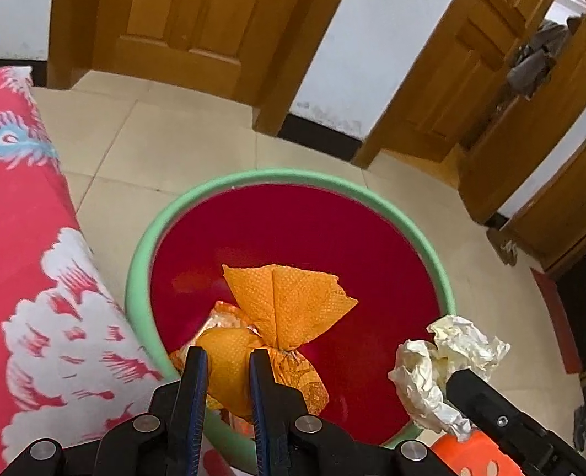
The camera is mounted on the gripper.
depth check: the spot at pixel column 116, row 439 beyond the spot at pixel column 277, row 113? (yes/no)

No

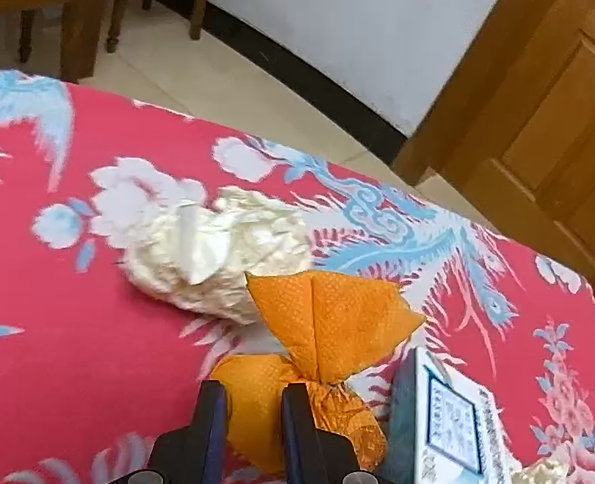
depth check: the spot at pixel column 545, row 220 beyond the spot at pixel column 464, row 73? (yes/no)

Yes

